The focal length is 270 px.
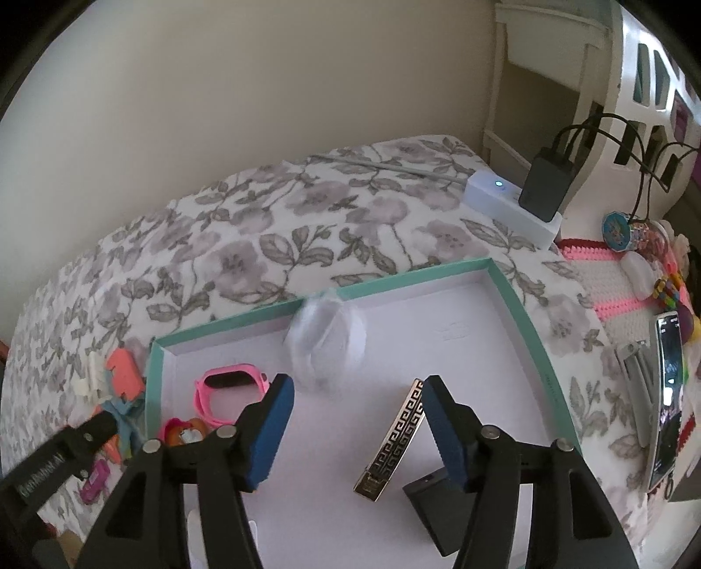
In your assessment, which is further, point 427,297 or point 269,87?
point 269,87

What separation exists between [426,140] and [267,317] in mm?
368

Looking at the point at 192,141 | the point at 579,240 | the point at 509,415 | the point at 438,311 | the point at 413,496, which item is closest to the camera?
the point at 413,496

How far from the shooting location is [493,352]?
0.184 metres

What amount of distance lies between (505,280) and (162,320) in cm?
32.0

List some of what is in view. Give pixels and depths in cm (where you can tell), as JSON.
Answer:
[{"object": "black charger", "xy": [547, 185], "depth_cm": 18.6}, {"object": "phone", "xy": [666, 393]}, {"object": "orange toy", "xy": [182, 426], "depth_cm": 14.1}, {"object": "pink watch", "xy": [231, 389], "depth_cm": 18.4}, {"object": "dark block", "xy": [437, 503], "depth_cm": 11.3}, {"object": "gold patterned bar", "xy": [394, 438], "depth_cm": 14.3}]

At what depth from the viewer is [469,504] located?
111 mm

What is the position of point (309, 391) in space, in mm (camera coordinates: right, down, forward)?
(-32, 59, 182)

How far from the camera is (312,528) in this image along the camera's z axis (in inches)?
5.18

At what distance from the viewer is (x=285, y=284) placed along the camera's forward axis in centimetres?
23.6

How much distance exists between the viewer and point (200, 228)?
0.295 metres

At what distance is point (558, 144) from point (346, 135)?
1.074 feet

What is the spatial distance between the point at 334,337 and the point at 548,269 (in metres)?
0.224

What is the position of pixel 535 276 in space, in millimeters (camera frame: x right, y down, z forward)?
(175, -31, 219)

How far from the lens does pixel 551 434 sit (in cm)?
14.2

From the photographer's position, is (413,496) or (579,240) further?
(579,240)

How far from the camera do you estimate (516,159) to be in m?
0.335

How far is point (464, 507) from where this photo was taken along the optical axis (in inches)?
4.34
